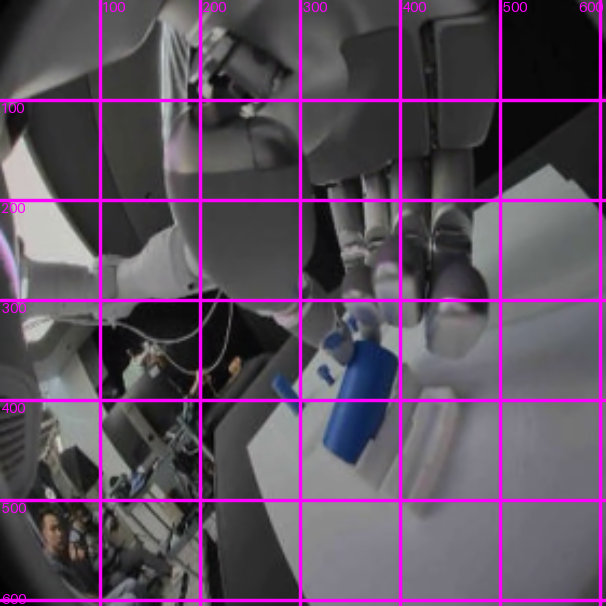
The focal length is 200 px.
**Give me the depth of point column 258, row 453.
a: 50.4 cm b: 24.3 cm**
b

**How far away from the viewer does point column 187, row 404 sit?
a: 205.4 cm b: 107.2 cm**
b

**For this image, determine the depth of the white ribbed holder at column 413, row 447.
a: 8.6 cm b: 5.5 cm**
a

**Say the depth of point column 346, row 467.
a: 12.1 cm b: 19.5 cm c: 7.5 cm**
a

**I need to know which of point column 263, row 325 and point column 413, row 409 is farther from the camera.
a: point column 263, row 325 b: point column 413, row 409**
a

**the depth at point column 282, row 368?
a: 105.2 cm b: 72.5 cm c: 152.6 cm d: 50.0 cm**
d

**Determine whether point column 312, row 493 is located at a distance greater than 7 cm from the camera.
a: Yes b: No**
a

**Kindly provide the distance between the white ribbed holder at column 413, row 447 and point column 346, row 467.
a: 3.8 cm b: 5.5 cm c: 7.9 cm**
b

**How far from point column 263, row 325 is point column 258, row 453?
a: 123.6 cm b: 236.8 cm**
b

